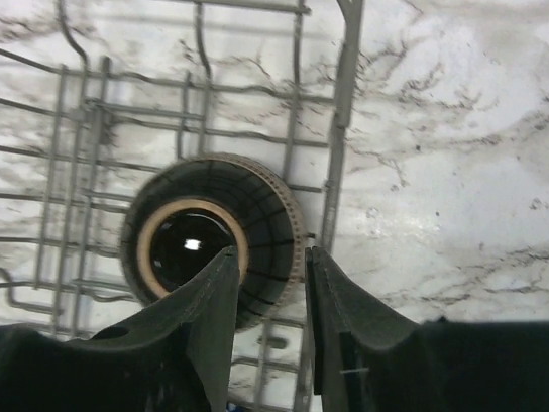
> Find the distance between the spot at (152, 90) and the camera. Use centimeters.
About 26.8 centimeters.
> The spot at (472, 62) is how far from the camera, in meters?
About 0.249 meters.
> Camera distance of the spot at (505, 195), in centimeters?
About 24.6 centimeters.
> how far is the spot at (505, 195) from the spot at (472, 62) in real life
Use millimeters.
About 88 millimeters.
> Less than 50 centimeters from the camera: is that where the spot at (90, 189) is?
Yes.
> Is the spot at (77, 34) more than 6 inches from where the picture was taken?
Yes.
